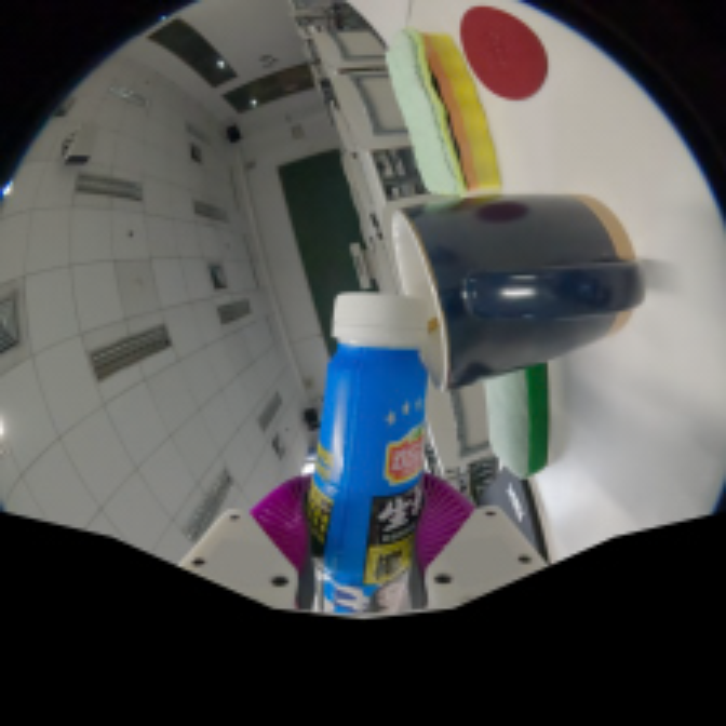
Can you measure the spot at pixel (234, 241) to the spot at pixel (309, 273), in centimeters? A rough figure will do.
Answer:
~183 centimeters
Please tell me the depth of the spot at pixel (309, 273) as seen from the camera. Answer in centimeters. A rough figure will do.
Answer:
~590 centimeters
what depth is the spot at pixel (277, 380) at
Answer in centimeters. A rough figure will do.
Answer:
~533 centimeters
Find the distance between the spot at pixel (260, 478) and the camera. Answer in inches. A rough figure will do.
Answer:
~143 inches
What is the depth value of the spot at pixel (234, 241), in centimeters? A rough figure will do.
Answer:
~461 centimeters
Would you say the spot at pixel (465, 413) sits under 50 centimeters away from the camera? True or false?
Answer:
false
